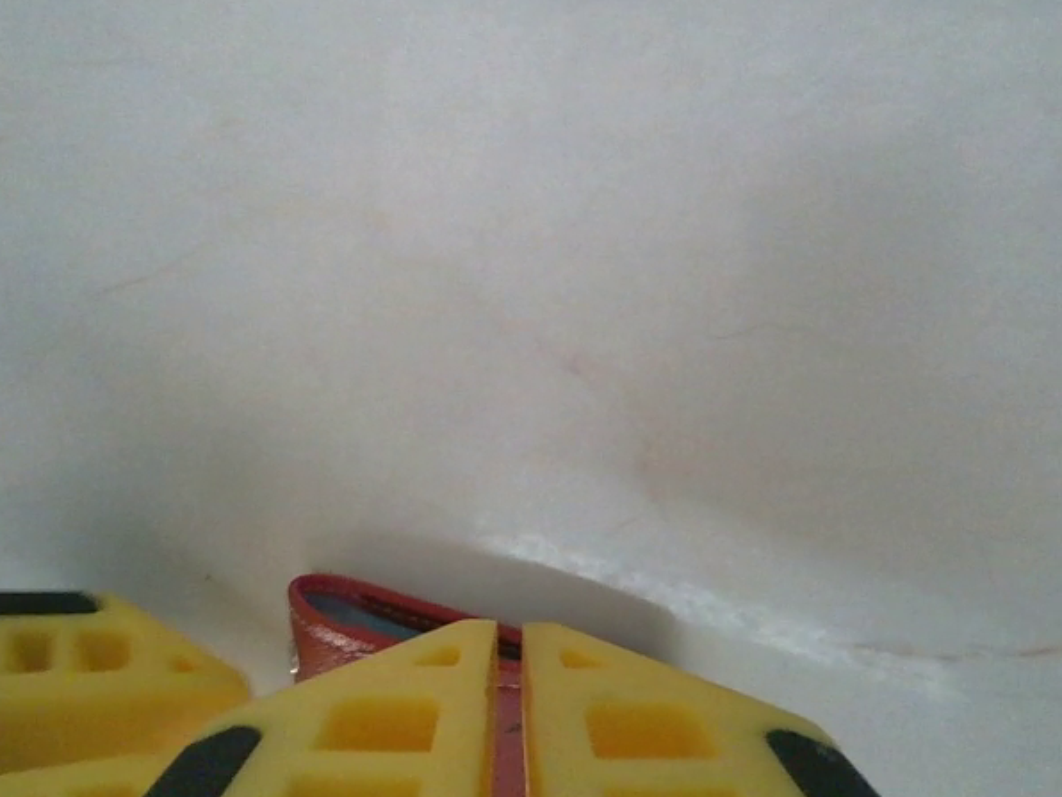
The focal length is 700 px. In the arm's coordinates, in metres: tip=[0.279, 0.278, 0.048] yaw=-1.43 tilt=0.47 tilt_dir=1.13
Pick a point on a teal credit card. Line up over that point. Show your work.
Teal credit card: pixel (346, 612)
Where the gripper would land: (586, 552)
Error right in the picture ~ -0.048 m
Error up in the picture ~ -0.018 m
Picture right, in the arm's axes = (cos(yaw), sin(yaw)) = (cos(-1.43), sin(-1.43)) = (0.140, -0.990)
Picture up, in the arm's axes = (-sin(yaw), cos(yaw)) = (0.990, 0.140)
Move = error right * picture right + error up * picture up = -0.048 * (0.140, -0.990) + (-0.018) * (0.990, 0.140) = (-0.025, 0.045) m
Goal = tip + move = (0.279, 0.278) + (-0.025, 0.045) = (0.254, 0.323) m
Distance to move = sqrt((-0.025)**2 + 0.045**2) = 0.051 m
Lined up already (within 0.02 m)? 0.051 >= 0.02, so no
